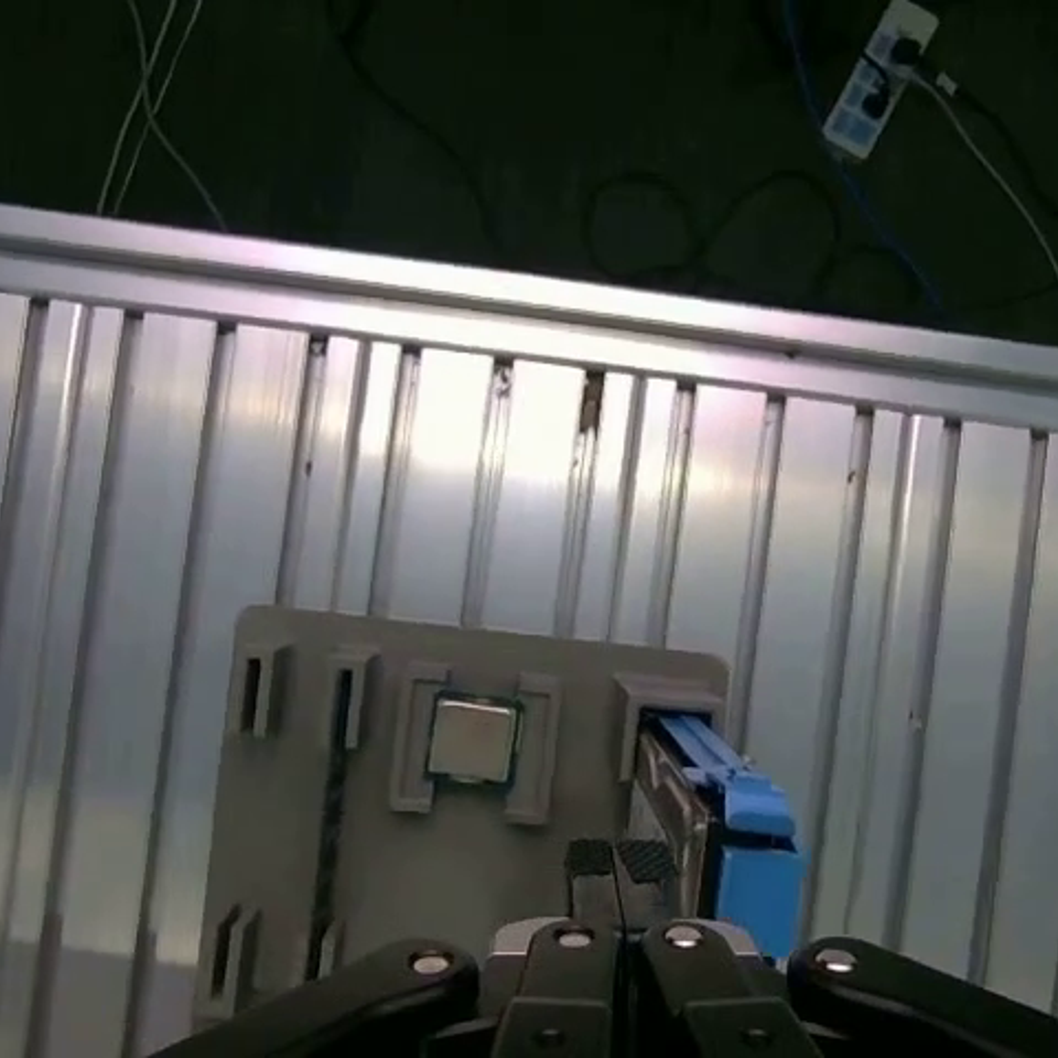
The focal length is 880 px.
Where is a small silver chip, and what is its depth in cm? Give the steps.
Pixel: (474, 732)
Edges: (467, 782), (479, 701)
Size in the image = √((479 − 467)² + (782 − 701)²) = 82 px
True size ≈ 3.3 cm
Distance = focal length × true size / size in the image = 880 × 3.3 / 82 = 35.4 cm
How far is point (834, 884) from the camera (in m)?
0.378
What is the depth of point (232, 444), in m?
0.372
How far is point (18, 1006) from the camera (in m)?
0.362
